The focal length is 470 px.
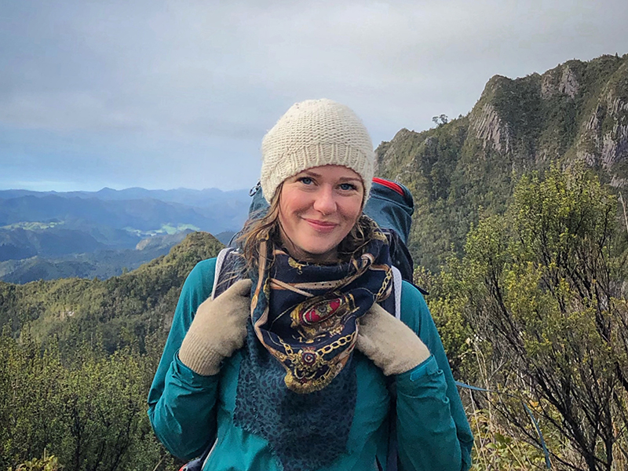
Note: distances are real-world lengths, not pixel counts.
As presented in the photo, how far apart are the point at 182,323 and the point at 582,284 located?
902 cm

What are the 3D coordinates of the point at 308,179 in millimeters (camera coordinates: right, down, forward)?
(-15, -161, 1352)

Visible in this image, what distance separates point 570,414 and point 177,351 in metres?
5.88

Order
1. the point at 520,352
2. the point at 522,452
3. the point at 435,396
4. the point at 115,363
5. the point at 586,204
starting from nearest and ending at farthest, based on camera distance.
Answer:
the point at 435,396, the point at 522,452, the point at 520,352, the point at 586,204, the point at 115,363

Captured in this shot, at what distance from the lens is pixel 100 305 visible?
61.2 meters

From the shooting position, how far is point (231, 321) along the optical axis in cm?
134

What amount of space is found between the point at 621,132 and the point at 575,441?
5703 cm

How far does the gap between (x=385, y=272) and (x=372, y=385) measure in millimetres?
338

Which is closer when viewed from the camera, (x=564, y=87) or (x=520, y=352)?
(x=520, y=352)

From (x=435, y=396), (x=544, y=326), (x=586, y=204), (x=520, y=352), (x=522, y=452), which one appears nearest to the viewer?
(x=435, y=396)

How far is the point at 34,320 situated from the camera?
58.9 m

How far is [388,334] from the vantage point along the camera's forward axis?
1.32m

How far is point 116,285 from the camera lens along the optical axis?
64.8 meters

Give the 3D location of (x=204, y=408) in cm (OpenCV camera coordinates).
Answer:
(-32, 51, 139)

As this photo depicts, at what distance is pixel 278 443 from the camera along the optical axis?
4.34 feet

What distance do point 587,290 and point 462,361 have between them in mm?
3179

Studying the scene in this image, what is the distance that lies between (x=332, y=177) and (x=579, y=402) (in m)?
5.69

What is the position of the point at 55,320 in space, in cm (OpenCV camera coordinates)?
(-3302, 1087, 6006)

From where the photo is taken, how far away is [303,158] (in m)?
1.33

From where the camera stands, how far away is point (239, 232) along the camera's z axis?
1536 mm

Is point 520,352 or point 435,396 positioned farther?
point 520,352

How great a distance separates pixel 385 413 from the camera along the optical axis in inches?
56.4

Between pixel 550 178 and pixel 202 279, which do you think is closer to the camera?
pixel 202 279
